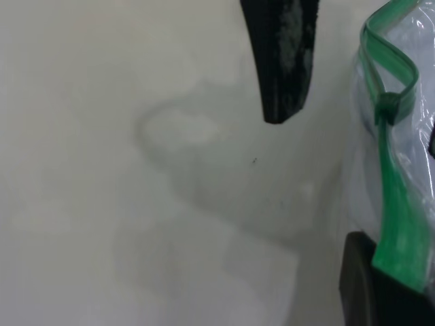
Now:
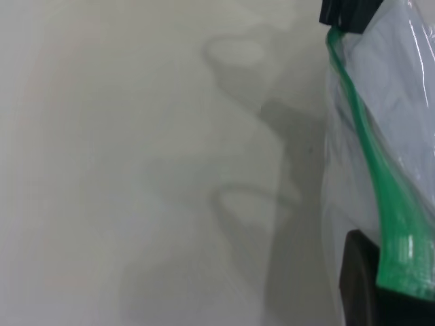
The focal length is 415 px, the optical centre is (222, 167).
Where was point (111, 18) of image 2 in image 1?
[0, 38]
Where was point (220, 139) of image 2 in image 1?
[150, 172]
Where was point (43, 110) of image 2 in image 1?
out of view
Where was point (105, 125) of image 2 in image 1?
[11, 182]
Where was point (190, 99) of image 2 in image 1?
[108, 126]
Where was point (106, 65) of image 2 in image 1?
[2, 102]
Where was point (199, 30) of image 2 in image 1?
[106, 31]
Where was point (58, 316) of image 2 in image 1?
out of view
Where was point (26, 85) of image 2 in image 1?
out of view
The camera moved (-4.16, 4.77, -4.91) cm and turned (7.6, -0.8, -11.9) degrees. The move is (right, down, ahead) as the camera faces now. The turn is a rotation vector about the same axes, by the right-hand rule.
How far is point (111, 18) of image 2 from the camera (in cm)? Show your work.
In image 1: (0, 38)
Lens distortion: small
Corrected for the turn = (0, 38) rotated by (-7.6, 0.8, 11.9) degrees = (40, 57)
Parallax in x = 40 - 111 = -71 px
Pixels from centre = 40 - 222 = -182 px
Depth = (focal length * move right - pixels from centre * move ahead) / parallax = (415 * (-4.16) - (-182) * (-4.91)) / (-71) = (-1726.4 - 893.62) / (-71) = -2620.02 / (-71) = 36.9 cm
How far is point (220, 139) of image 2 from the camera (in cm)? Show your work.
In image 1: (150, 172)
Lens distortion: small
Corrected for the turn = (150, 172) rotated by (-7.6, 0.8, 11.9) degrees = (150, 212)
Parallax in y = 212 - 139 = 73 px
Pixels from centre = 212 - 167 = 45 px
Depth = (focal length * move down - pixels from centre * move ahead) / parallax = (415 * 4.77 - 45 * (-4.91)) / 73 = (1979.55 - (-220.95)) / 73 = 2200.5 / 73 = 30.1 cm
